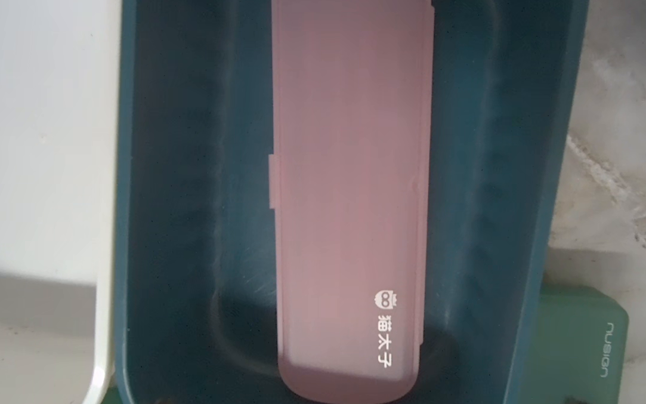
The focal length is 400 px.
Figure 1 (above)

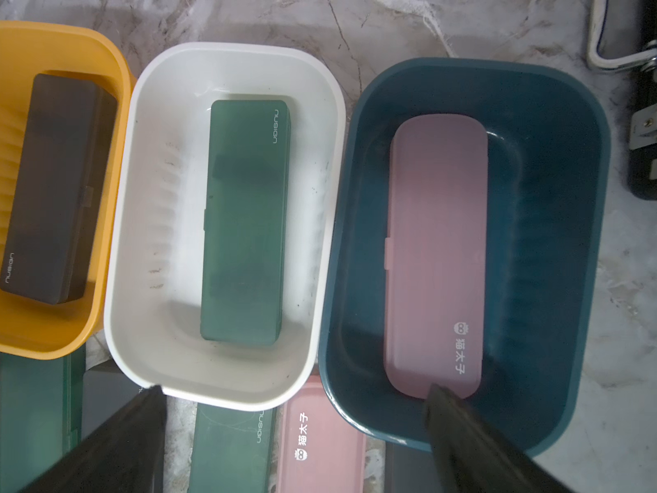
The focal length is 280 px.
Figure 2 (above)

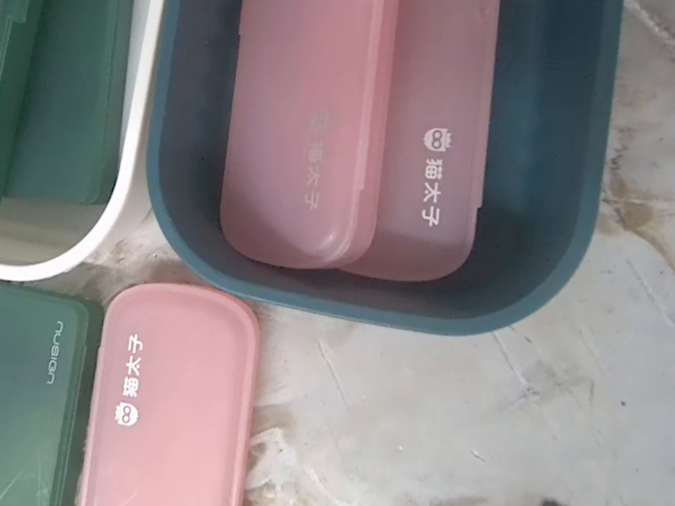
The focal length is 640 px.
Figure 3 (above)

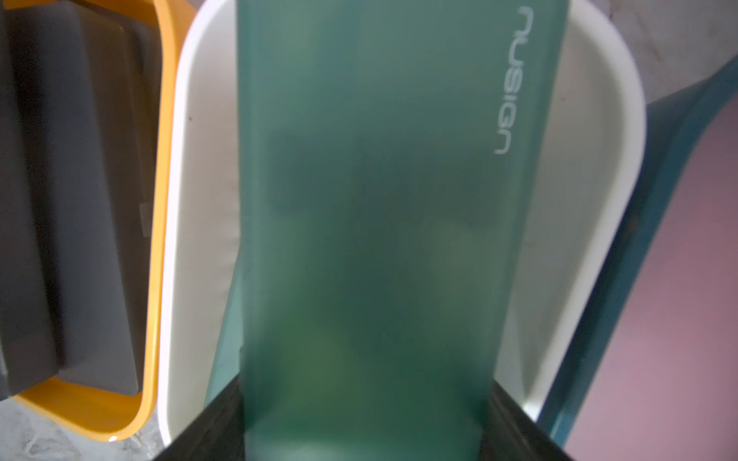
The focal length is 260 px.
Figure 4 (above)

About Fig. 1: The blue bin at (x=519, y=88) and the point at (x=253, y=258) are sixteen centimetres apart.
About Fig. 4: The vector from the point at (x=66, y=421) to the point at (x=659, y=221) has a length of thirty centimetres.
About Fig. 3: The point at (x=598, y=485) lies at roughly thirty centimetres from the camera.
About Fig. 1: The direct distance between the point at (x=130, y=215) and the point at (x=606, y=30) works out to twenty-three centimetres.
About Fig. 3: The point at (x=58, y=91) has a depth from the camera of twenty-eight centimetres.
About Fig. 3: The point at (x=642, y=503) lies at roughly twenty-nine centimetres from the camera.
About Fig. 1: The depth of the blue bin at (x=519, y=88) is seventeen centimetres.
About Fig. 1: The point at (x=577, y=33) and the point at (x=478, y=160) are eight centimetres apart.
